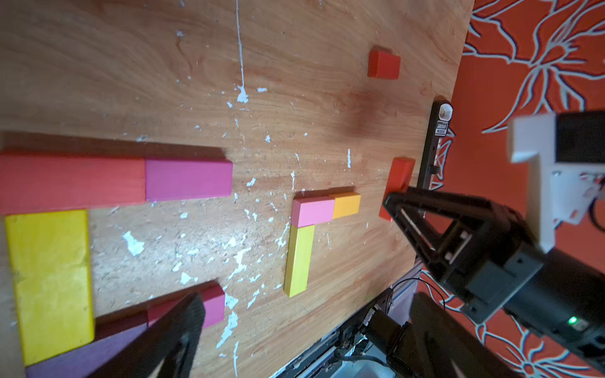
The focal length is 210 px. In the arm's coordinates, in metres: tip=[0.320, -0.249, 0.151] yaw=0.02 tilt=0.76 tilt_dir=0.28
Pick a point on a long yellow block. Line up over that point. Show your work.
Long yellow block: pixel (55, 285)
Spot straight below the gripper: (206, 210)
Gap right in the picture ~ -0.091 m
Gap up in the picture ~ -0.014 m
Picture right, in the arm's axes = (cos(yaw), sin(yaw)) = (cos(0.02), sin(0.02)) = (1.000, 0.020)
Picture up, in the arm's axes = (-sin(yaw), cos(yaw)) = (-0.020, 1.000)
Move = gap right * picture right + gap up * picture up = -0.091 * (1.000, 0.020) + (-0.014) * (-0.020, 1.000) = (-0.091, -0.016) m
New position = tip + move = (0.320, -0.249) + (-0.091, -0.016) = (0.229, -0.265) m
Distance to move = sqrt((-0.091)**2 + (-0.016)**2) = 0.092 m
Lined up before moving (within 0.02 m)? 0.092 >= 0.02, so no
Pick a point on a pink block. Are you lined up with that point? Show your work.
Pink block: pixel (312, 210)
Spot straight below the gripper: (206, 210)
Gap right in the picture ~ 0.114 m
Gap up in the picture ~ -0.028 m
Picture right, in the arm's axes = (cos(yaw), sin(yaw)) = (cos(0.02), sin(0.02)) = (1.000, 0.020)
Picture up, in the arm's axes = (-sin(yaw), cos(yaw)) = (-0.020, 1.000)
Move = gap right * picture right + gap up * picture up = 0.114 * (1.000, 0.020) + (-0.028) * (-0.020, 1.000) = (0.115, -0.026) m
New position = tip + move = (0.320, -0.249) + (0.115, -0.026) = (0.435, -0.275) m
Distance to move = sqrt(0.115**2 + (-0.026)**2) = 0.118 m
Lined up (within 0.02 m)? 0.118 >= 0.02, so no
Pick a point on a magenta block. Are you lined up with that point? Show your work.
Magenta block: pixel (175, 179)
Spot straight below the gripper: (206, 210)
Gap right in the picture ~ -0.021 m
Gap up in the picture ~ 0.034 m
Picture right, in the arm's axes = (cos(yaw), sin(yaw)) = (cos(0.02), sin(0.02)) = (1.000, 0.020)
Picture up, in the arm's axes = (-sin(yaw), cos(yaw)) = (-0.020, 1.000)
Move = gap right * picture right + gap up * picture up = -0.021 * (1.000, 0.020) + 0.034 * (-0.020, 1.000) = (-0.022, 0.034) m
New position = tip + move = (0.320, -0.249) + (-0.022, 0.034) = (0.298, -0.215) m
Distance to move = sqrt((-0.022)**2 + 0.034**2) = 0.040 m
Lined up (within 0.02 m)? 0.040 >= 0.02, so no
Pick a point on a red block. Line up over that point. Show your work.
Red block: pixel (383, 65)
Spot straight below the gripper: (206, 210)
Gap right in the picture ~ 0.241 m
Gap up in the picture ~ 0.136 m
Picture right, in the arm's axes = (cos(yaw), sin(yaw)) = (cos(0.02), sin(0.02)) = (1.000, 0.020)
Picture up, in the arm's axes = (-sin(yaw), cos(yaw)) = (-0.020, 1.000)
Move = gap right * picture right + gap up * picture up = 0.241 * (1.000, 0.020) + 0.136 * (-0.020, 1.000) = (0.238, 0.141) m
New position = tip + move = (0.320, -0.249) + (0.238, 0.141) = (0.558, -0.108) m
Distance to move = sqrt(0.238**2 + 0.141**2) = 0.277 m
Lined up before moving (within 0.02 m)? 0.277 >= 0.02, so no
